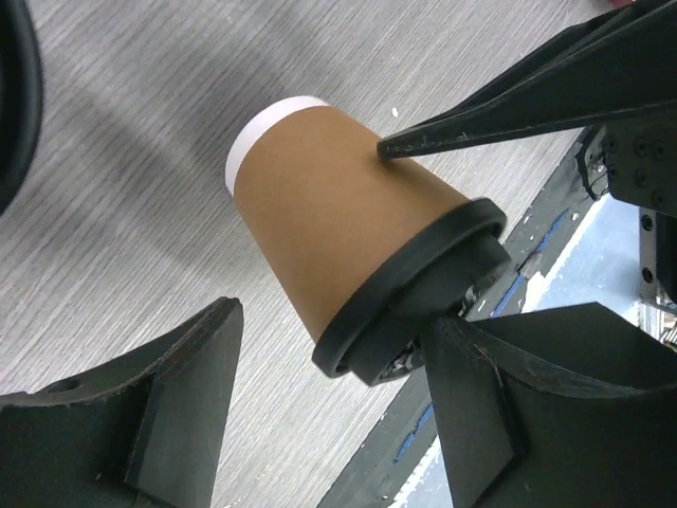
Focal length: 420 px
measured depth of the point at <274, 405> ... 27 centimeters
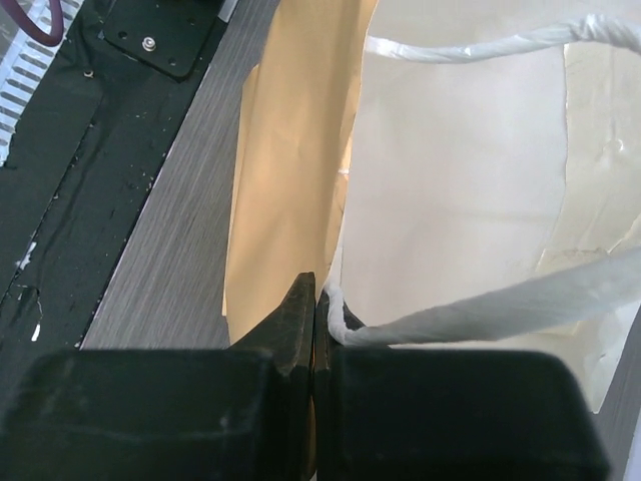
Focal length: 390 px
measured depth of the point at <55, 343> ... 30 centimeters
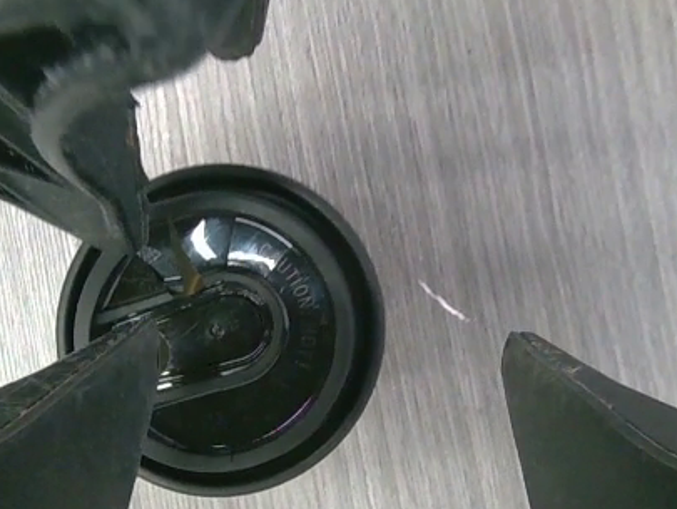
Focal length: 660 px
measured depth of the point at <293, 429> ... 16 centimeters
